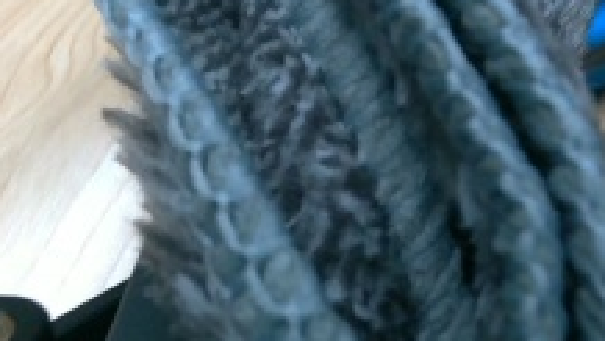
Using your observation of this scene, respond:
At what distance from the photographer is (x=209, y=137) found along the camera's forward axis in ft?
0.20

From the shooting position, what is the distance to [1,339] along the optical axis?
0.218ft

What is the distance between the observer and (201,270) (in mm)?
61

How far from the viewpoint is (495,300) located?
0.06 m

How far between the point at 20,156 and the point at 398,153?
0.491 ft

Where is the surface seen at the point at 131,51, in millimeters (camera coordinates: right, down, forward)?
(-18, -13, 64)

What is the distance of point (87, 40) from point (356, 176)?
167 mm

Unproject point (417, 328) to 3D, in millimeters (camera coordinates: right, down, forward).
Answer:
(13, 17, 66)

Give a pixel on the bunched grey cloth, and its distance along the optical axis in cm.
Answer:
[381, 131], 6.7 cm

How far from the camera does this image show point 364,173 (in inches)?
2.64

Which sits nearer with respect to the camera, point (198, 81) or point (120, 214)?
point (198, 81)

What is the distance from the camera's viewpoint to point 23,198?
17.5 centimetres

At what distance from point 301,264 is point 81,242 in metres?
0.12

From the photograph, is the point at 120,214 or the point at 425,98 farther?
the point at 120,214

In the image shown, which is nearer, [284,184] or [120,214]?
[284,184]

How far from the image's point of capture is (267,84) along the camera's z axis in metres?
0.07

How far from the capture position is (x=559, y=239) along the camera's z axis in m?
0.06
